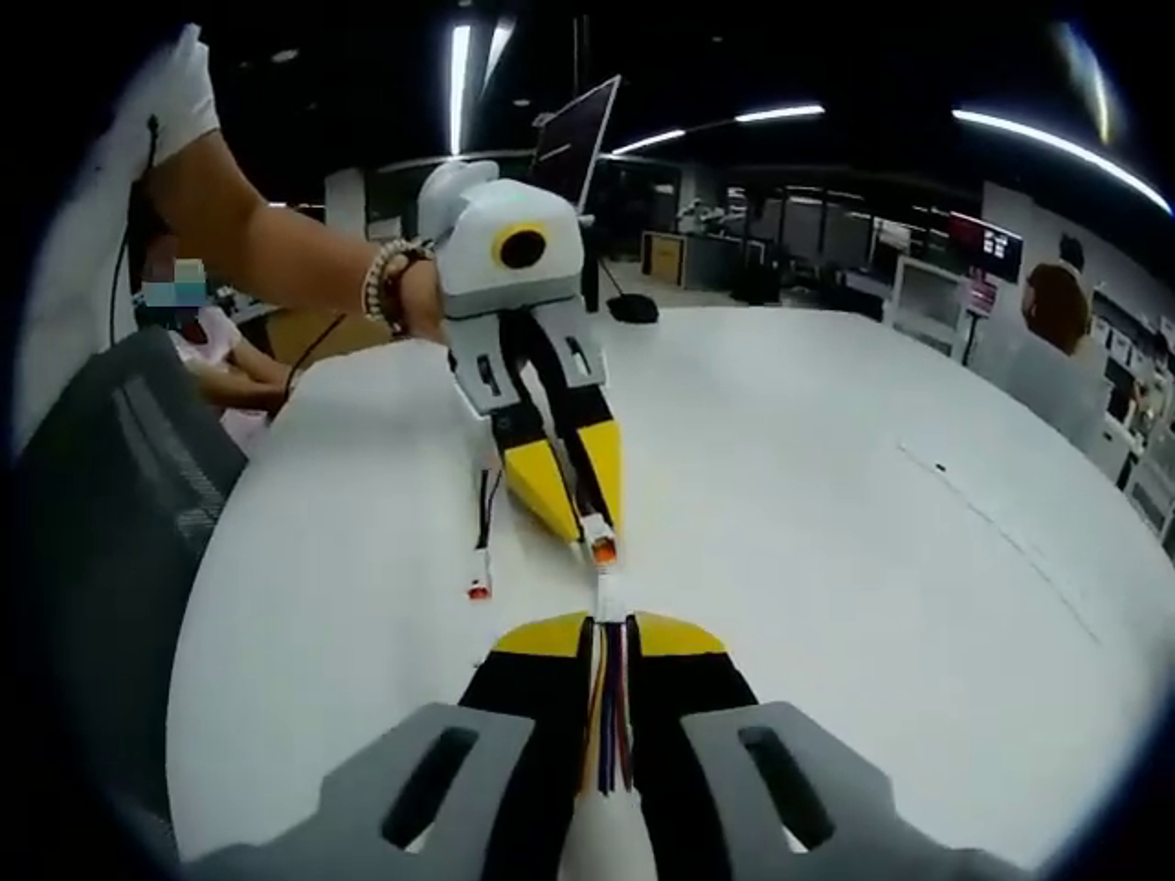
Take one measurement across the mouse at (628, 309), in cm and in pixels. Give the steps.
Actual size ≈ 7.6 cm
Edge pixels: (608, 309), (658, 309)
Apparent size = 658 - 608 = 50 px
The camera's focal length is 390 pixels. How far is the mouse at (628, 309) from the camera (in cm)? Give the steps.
Distance from the camera = focal length × actual size / apparent size = 390 × 7.6 / 50 = 59.3 cm
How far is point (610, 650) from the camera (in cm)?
11.0
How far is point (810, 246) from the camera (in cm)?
395.5
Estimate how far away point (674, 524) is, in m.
0.212
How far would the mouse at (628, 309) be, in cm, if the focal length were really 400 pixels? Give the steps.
Distance from the camera = focal length × actual size / apparent size = 400 × 7.6 / 50 = 60.8 cm
